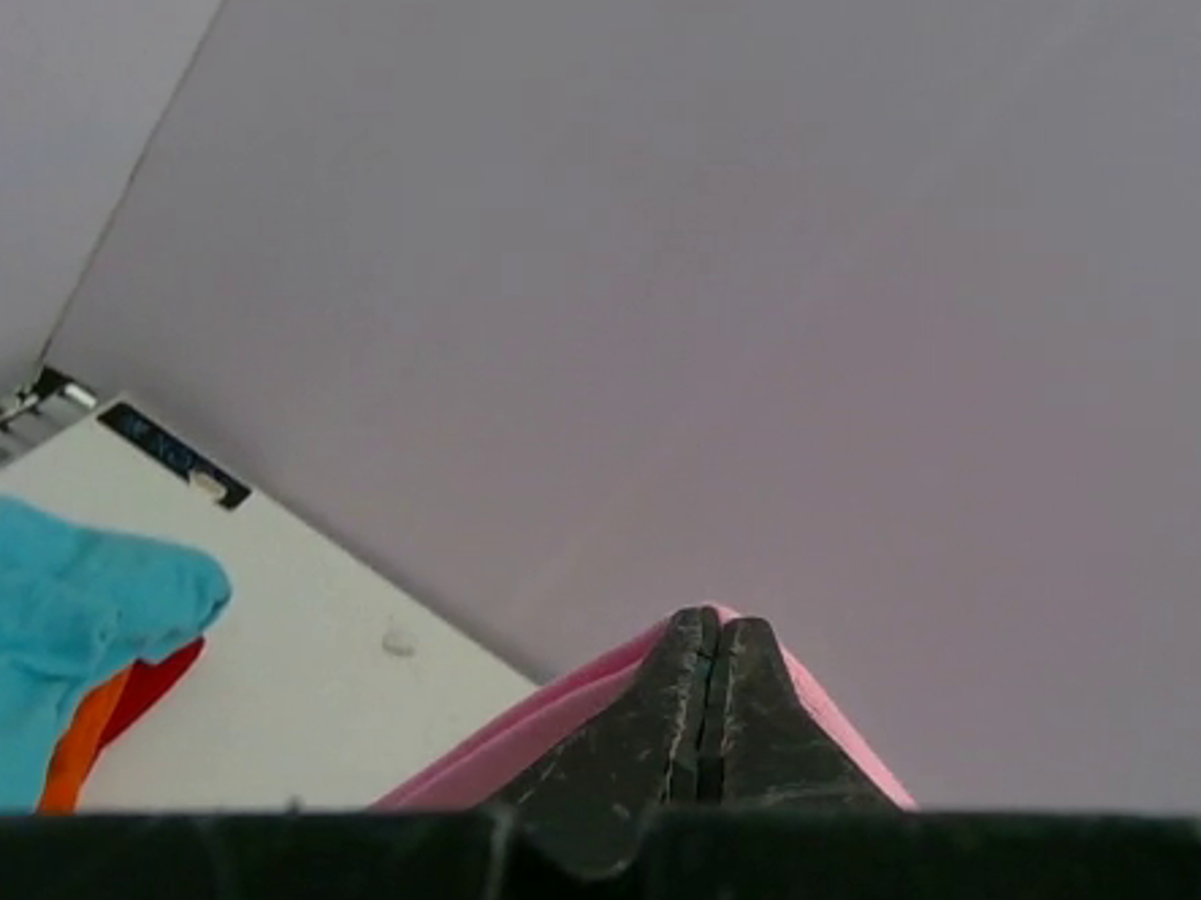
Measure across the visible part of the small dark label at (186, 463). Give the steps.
Physical size ≈ 11.1 cm
Opposite edges: (107, 409), (241, 501)
Apparent size = √((241 - 107)² + (501 - 409)²) = 163 px
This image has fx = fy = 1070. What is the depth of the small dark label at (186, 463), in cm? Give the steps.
Depth = focal length × physical size / apparent size = 1070 × 11.1 / 163 = 72.9 cm
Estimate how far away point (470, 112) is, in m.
0.645
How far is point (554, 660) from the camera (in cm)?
86.6
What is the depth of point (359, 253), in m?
0.699
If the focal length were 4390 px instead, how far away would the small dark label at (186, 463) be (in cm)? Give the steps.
Depth = focal length × physical size / apparent size = 4390 × 11.1 / 163 = 299.0 cm
